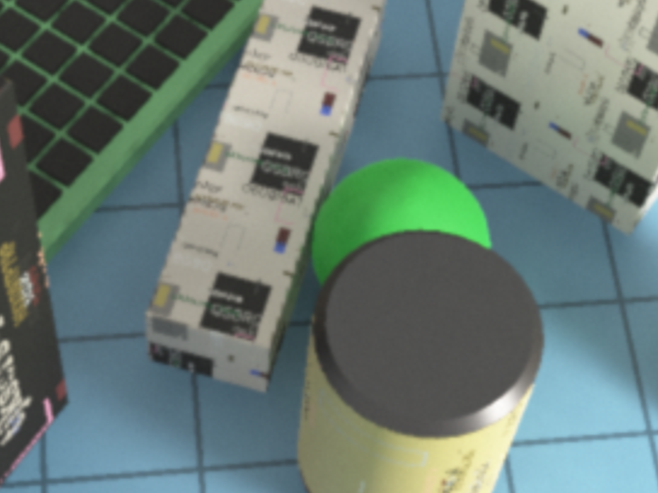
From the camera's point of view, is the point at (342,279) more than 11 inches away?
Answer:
Yes
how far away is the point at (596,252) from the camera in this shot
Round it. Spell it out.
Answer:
Twenty-six inches
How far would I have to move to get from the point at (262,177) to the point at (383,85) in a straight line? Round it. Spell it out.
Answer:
Four inches
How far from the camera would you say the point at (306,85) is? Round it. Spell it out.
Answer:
Twenty-six inches
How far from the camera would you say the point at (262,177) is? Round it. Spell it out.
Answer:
Twenty-five inches
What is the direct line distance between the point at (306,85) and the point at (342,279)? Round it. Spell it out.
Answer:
Six inches
